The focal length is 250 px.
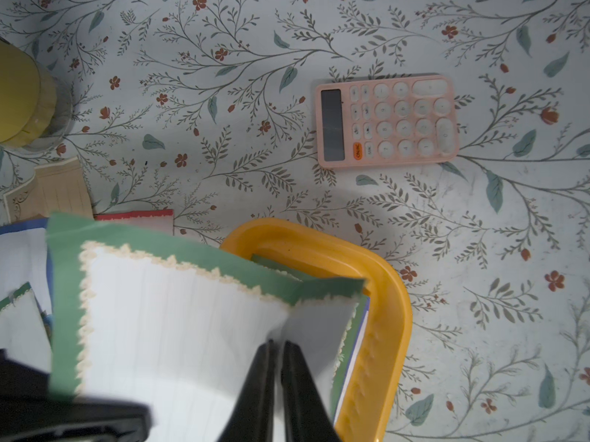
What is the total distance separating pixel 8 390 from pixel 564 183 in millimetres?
422

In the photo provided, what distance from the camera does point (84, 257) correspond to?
0.090 meters

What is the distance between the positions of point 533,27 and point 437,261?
0.252 metres

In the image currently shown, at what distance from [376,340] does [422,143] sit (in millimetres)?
185

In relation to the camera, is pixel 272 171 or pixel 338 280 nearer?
pixel 338 280

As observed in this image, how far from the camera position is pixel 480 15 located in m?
0.277

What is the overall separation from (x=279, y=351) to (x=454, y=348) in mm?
237

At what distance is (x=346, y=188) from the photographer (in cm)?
27.1

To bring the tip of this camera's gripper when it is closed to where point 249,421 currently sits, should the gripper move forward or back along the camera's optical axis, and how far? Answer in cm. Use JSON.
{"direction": "back", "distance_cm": 3.7}

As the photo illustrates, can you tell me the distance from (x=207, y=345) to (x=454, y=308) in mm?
244

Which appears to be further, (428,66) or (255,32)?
(255,32)

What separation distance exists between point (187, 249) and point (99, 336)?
5.0 cm

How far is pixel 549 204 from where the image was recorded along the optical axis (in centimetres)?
25.5

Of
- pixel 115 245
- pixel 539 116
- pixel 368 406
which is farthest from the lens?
pixel 539 116

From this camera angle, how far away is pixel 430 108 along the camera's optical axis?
26.1 centimetres

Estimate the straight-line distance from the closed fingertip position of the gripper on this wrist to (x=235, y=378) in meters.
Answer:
0.027

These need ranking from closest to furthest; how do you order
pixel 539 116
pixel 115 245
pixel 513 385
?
pixel 115 245 < pixel 513 385 < pixel 539 116

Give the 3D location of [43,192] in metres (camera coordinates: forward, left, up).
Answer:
(0.284, 0.305, 0.032)

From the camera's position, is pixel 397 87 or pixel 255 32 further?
pixel 255 32

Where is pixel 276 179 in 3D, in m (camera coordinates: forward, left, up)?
(0.278, 0.022, 0.044)

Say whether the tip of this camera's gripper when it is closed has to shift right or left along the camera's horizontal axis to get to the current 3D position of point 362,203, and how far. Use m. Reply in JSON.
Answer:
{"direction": "right", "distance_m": 0.076}

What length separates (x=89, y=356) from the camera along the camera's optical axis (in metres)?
0.101

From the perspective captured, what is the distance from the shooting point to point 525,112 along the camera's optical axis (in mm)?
264

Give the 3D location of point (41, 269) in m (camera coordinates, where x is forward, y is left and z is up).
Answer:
(0.275, 0.298, -0.052)

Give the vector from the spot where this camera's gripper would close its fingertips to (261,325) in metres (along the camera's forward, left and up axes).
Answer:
(0.000, 0.009, 0.012)

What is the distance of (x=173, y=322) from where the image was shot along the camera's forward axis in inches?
4.15

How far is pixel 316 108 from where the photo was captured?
265 mm
